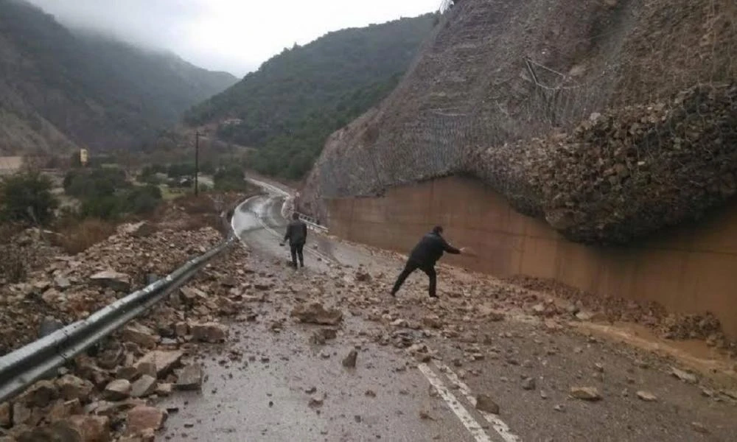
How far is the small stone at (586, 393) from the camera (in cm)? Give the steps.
Endpoints: (570, 391), (601, 396)
Actual size ~ 29.6 cm
Size in the image = sqrt((601 - 570)**2 + (396 - 391)**2) = 31 px
Focal length ~ 640 px
Distance = focal length * actual size / size in the image = 640 * 29.6 / 31 = 611.1 cm
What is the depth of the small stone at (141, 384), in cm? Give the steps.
Endpoints: (131, 396), (154, 377)
Actual size ~ 24.6 cm
Size in the image = sqrt((154 - 131)**2 + (396 - 377)**2) = 30 px
Distance = focal length * actual size / size in the image = 640 * 24.6 / 30 = 524.8 cm
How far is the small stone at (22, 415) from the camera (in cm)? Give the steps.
Endpoints: (19, 402), (19, 424)
Actual size ~ 14.8 cm
Size in the image = 424 - 402 = 22 px
Distance = focal length * actual size / size in the image = 640 * 14.8 / 22 = 430.5 cm
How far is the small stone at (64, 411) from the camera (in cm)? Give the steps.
Endpoints: (46, 416), (81, 404)
Actual size ~ 24.9 cm
Size in the image = sqrt((81 - 46)**2 + (416 - 404)**2) = 37 px
Distance = focal length * actual size / size in the image = 640 * 24.9 / 37 = 430.7 cm
